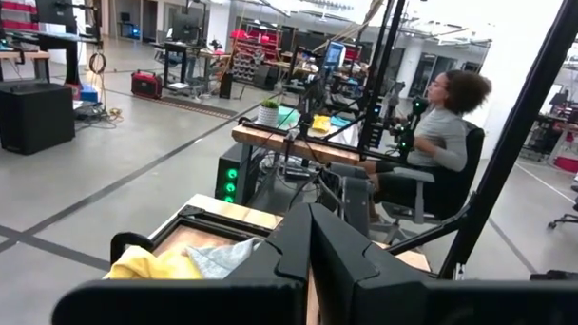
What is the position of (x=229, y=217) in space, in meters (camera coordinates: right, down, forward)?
(-0.182, 0.167, 0.938)

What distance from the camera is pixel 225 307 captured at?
0.04 meters

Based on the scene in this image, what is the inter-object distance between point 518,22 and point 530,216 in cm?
238.1

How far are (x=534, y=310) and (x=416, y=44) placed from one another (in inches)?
212.51

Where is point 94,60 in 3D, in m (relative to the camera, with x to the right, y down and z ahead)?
(-2.681, -1.408, 4.187)

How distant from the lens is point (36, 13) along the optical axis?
3.09 meters

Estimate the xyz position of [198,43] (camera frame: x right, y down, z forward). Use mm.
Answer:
(-1548, -2030, 5221)

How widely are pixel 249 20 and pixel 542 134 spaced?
5.70 m

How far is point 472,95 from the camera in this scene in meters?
1.89

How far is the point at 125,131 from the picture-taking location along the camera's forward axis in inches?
146.07

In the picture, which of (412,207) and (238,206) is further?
(412,207)

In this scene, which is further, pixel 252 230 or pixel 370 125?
pixel 370 125

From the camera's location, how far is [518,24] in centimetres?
377.2

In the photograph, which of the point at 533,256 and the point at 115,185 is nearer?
the point at 115,185

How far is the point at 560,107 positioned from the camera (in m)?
5.29

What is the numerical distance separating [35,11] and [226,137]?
7.791 feet

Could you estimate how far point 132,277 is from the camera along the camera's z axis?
622 millimetres

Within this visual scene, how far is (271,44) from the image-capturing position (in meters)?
5.39

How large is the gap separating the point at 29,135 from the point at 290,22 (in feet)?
13.32

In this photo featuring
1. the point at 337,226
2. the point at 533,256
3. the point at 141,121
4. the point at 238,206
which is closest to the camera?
the point at 337,226

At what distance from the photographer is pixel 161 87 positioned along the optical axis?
530.1 cm

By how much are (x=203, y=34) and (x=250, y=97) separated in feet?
4.61

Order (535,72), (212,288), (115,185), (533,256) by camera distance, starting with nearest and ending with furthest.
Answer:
(212,288) → (535,72) → (115,185) → (533,256)
